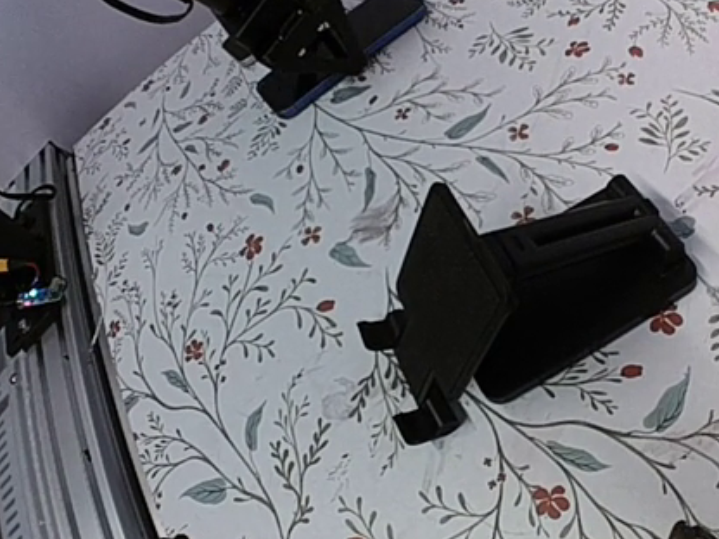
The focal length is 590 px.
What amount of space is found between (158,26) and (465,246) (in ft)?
1.938

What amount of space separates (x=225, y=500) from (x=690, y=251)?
10.60 inches

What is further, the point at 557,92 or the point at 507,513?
the point at 557,92

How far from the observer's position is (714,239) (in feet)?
0.800

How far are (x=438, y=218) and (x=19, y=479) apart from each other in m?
0.374

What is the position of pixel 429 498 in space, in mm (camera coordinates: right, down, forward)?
(30, 102, 249)

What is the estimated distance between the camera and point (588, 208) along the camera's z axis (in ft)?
0.795

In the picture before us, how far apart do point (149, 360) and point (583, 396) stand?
10.82 inches

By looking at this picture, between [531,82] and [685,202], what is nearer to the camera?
[685,202]

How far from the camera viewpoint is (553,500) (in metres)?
0.224

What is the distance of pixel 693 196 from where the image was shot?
0.260 meters

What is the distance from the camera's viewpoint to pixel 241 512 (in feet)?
0.944

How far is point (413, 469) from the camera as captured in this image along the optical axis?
0.259m

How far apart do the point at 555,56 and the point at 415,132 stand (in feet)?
0.346

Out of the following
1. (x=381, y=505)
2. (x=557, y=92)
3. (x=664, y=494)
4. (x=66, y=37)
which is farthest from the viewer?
(x=66, y=37)

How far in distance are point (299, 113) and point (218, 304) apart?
162mm

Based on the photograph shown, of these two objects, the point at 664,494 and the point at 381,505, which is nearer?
the point at 664,494

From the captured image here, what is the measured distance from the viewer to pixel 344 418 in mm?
289

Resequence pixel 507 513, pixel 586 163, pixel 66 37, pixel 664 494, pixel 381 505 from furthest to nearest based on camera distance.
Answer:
1. pixel 66 37
2. pixel 586 163
3. pixel 381 505
4. pixel 507 513
5. pixel 664 494

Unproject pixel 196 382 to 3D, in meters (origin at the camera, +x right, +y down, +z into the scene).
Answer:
(-0.100, 0.068, 0.347)

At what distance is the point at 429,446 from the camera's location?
0.262m

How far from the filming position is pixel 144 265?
0.431 meters

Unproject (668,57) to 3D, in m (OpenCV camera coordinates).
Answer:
(0.186, -0.131, 0.309)
